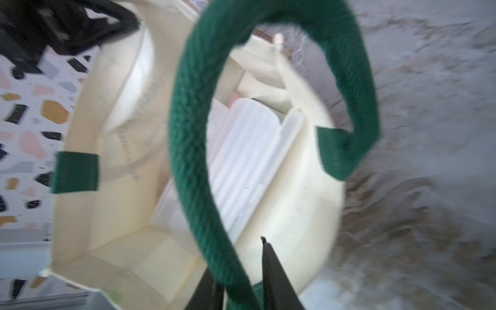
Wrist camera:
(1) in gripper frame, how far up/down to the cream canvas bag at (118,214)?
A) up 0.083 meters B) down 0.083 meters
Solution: B
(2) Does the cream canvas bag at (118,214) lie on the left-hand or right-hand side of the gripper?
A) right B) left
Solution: B
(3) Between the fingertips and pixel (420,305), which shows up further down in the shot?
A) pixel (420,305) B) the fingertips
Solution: A
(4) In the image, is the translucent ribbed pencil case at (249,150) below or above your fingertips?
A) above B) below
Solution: A
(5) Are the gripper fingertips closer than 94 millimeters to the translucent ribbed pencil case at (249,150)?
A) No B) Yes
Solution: A
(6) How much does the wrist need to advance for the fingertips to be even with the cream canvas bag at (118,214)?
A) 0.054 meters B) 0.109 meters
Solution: B
